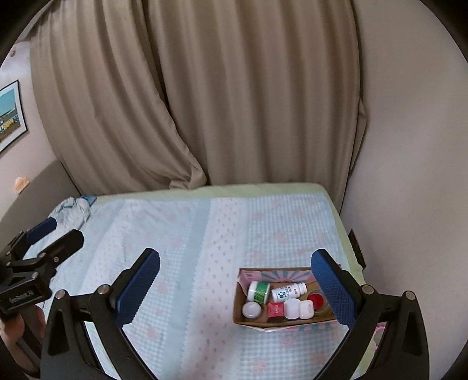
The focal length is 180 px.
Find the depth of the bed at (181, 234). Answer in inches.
Approximately 29.4in
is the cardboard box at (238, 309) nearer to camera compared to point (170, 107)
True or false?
True
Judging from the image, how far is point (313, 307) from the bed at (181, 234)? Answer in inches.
Approximately 23.1in
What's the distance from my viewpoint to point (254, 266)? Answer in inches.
Approximately 23.2in
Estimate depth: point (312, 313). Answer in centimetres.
Approximately 38.1cm
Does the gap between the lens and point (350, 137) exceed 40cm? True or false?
True
